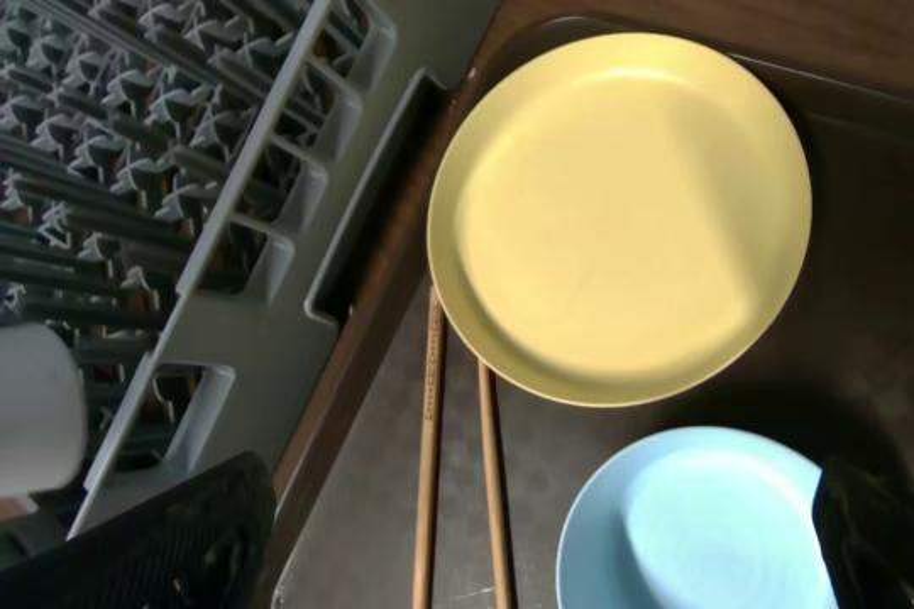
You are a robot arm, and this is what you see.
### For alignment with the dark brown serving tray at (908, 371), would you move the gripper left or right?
Right

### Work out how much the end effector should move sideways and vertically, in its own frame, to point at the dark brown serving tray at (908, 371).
0.156 metres right, 0.051 metres down

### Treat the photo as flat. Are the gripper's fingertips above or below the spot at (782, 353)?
Below

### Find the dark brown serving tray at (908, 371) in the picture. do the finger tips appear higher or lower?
Lower

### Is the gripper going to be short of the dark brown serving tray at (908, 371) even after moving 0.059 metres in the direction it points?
Yes

